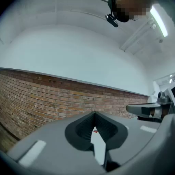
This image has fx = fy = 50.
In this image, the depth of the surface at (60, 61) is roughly 665 millimeters.
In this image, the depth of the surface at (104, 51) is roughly 904 millimeters.
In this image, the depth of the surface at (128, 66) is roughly 1016 millimeters.
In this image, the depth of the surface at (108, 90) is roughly 894 millimeters.
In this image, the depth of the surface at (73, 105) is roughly 725 millimeters.
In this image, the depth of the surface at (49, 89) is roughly 694 millimeters.
